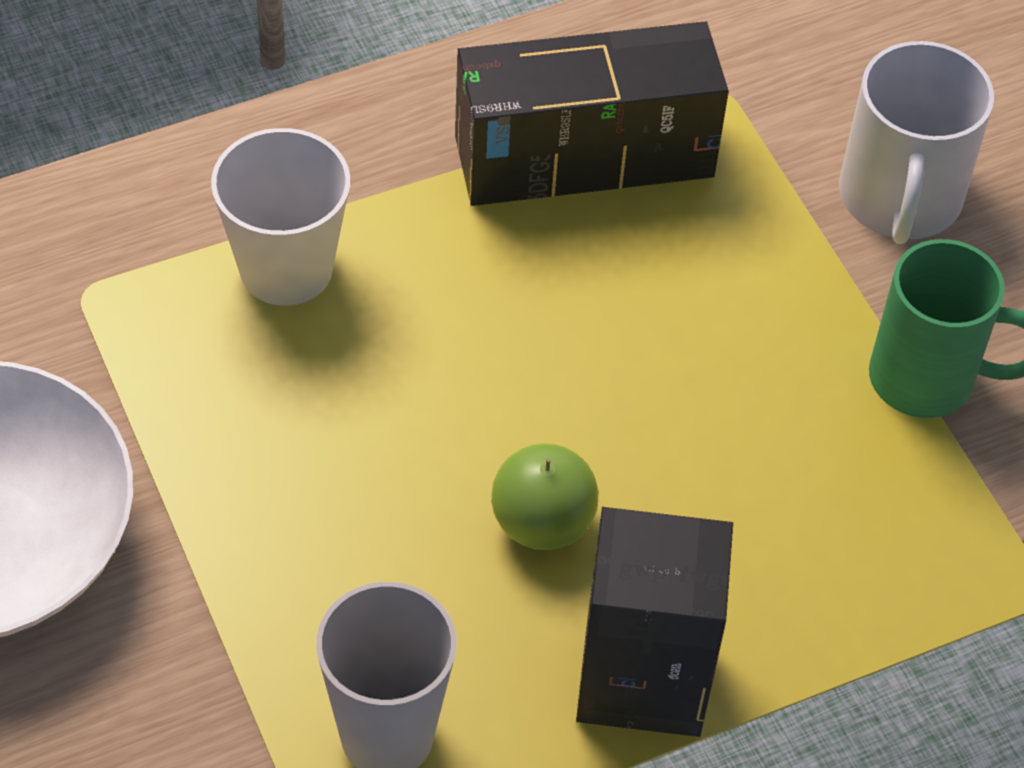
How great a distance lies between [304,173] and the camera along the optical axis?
1555mm

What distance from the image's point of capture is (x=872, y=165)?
1580mm

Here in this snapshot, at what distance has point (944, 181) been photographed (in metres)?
1.576

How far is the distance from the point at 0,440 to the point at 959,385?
0.593 metres

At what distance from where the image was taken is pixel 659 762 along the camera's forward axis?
221.6 centimetres

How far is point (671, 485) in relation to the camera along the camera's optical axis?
1.497 m

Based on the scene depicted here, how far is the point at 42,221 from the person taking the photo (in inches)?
63.01

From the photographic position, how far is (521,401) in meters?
1.529

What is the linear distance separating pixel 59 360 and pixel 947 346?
55.4 cm

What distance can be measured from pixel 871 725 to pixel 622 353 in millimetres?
813

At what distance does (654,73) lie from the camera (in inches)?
62.01

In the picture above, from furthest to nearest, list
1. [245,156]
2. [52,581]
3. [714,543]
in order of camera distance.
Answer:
[245,156] → [52,581] → [714,543]

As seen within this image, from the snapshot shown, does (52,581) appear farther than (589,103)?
No

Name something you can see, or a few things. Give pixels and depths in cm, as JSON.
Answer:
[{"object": "box", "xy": [589, 112], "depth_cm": 156.2}]

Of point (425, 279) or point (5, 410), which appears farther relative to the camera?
point (425, 279)

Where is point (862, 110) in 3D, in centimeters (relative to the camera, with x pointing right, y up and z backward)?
(22.6, 17.6, -156.6)

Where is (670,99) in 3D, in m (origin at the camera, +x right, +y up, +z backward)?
(0.102, 0.183, -1.566)

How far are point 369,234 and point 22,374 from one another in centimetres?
25.8
